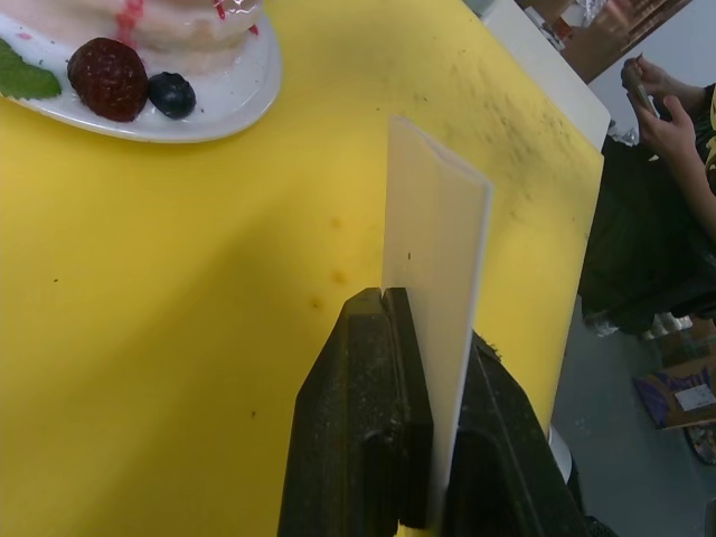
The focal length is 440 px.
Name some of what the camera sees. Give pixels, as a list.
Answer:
- matchbox (431, 269)

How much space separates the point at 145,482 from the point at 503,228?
208 millimetres

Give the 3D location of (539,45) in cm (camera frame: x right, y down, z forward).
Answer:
(22.5, -27.9, 54.3)

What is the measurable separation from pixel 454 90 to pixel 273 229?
0.201 metres

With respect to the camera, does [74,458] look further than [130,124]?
No

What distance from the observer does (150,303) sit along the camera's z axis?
11.4cm

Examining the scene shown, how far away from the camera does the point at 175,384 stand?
108 mm

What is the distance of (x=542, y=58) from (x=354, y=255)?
0.485 meters

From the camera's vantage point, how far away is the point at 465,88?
0.302m

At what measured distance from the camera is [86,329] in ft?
0.337

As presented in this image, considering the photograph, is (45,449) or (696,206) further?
(696,206)

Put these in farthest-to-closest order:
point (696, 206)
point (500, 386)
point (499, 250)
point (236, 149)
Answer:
point (696, 206) > point (499, 250) > point (236, 149) > point (500, 386)

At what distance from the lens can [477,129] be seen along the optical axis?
28.4 cm

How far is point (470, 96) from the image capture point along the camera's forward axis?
30.1 centimetres

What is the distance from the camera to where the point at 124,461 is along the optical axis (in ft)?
0.314

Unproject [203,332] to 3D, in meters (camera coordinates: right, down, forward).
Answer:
(-0.042, 0.017, 0.118)

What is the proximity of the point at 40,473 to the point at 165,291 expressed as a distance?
0.048 meters

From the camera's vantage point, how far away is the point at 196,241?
5.11 inches
